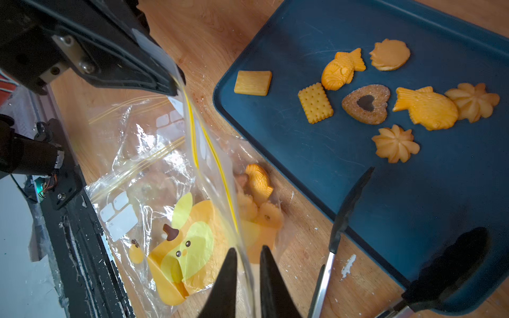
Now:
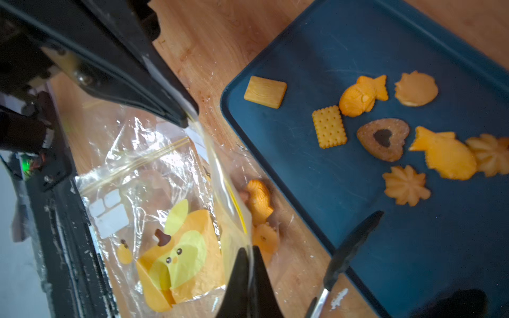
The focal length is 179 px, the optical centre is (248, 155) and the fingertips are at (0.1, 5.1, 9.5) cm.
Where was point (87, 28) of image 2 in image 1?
[87, 12]
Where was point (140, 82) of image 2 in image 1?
[131, 53]
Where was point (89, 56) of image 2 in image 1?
[89, 34]
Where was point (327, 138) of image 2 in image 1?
[314, 113]
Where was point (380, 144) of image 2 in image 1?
[364, 110]
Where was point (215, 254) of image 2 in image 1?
[223, 241]
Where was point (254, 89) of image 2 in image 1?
[242, 81]
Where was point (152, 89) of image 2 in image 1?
[142, 58]
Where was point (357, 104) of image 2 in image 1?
[337, 77]
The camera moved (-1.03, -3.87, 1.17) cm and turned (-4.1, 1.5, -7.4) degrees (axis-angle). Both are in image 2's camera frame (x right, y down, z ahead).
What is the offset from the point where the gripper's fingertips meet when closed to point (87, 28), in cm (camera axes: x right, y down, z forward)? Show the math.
Same point in image 1: (87, 12)
Lens distortion: small
Without the rotation = (87, 12) rotated by (4.1, -1.5, 7.4) degrees = (89, -37)
Shift in y = -37 - 28 = -65 px
Pixels from centre = -37 - 155 = -192 px
Depth = (focal length × move down - pixels from centre × move ahead) / shift = (179 × (-3.87) - (-192) × 1.17) / (-65) = (-692.73 - (-224.64)) / (-65) = -468.09 / (-65) = 7.2 cm
Right of the camera ≈ -6.6 cm
Down from the camera ≈ -4.8 cm
From the fingertips = (right, down, depth) - fingertips = (-6.6, -4.8, 7.2) - (0.1, 5.1, 9.5) = (-6.7, -9.9, -2.3) cm
Between the fingers? no
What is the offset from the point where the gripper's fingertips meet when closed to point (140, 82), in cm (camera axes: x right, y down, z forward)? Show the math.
Same point in image 1: (131, 53)
Lens distortion: small
Without the rotation = (131, 53) rotated by (4.1, -1.5, 7.4) degrees = (134, 17)
Shift in y = 17 - 82 = -65 px
Pixels from centre = 17 - 155 = -138 px
Depth = (focal length × move down - pixels from centre × move ahead) / shift = (179 × (-3.87) - (-138) × 1.17) / (-65) = (-692.73 - (-161.46)) / (-65) = -531.27 / (-65) = 8.2 cm
Right of the camera ≈ -5.0 cm
Down from the camera ≈ -3.1 cm
From the fingertips = (right, down, depth) - fingertips = (-5.0, -3.1, 8.2) - (0.1, 5.1, 9.5) = (-5.1, -8.2, -1.3) cm
Between the fingers? no
